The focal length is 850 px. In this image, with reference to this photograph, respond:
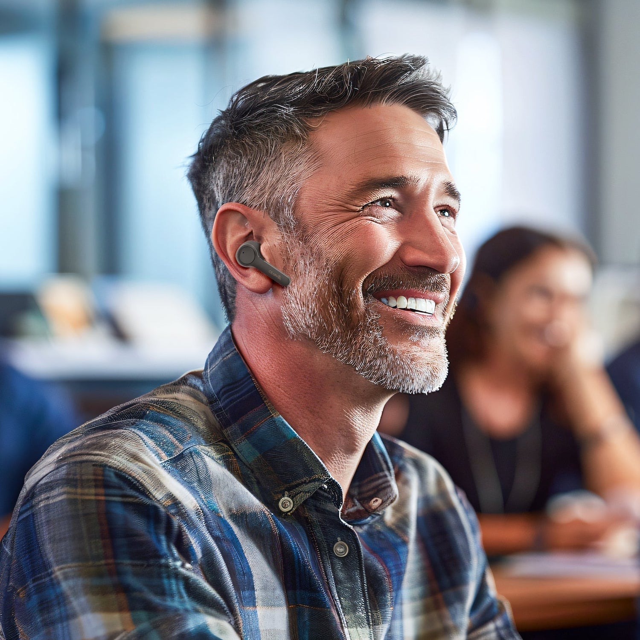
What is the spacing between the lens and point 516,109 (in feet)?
17.3

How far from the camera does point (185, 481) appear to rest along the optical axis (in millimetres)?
681

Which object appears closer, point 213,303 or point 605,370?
point 605,370

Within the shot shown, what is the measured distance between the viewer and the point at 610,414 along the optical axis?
259 centimetres

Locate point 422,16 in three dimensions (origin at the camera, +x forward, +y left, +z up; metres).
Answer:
(5.24, -0.63, 1.88)

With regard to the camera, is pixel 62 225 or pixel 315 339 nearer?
pixel 315 339

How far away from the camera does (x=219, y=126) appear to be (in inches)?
31.0

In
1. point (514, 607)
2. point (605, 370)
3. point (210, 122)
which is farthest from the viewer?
point (605, 370)

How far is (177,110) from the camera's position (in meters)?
5.18

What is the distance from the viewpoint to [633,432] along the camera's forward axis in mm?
2660

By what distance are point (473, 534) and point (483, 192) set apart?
14.8ft

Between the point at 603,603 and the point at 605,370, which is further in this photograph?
the point at 605,370

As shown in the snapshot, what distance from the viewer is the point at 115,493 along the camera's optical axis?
62cm

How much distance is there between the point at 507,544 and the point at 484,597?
1.19 metres

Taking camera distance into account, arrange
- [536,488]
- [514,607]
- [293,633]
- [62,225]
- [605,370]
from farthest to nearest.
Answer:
[62,225] > [605,370] > [536,488] > [514,607] > [293,633]

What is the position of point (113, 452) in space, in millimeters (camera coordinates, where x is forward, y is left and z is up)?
(648, 158, -101)

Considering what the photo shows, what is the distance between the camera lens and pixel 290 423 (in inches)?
30.5

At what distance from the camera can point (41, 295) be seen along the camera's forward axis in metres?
4.02

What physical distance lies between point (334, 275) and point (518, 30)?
16.7ft

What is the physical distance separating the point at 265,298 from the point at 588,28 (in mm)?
5275

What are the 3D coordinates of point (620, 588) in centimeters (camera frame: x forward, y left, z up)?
(172, -61, -54)

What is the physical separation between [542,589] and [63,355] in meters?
2.48

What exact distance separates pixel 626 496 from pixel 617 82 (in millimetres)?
3630
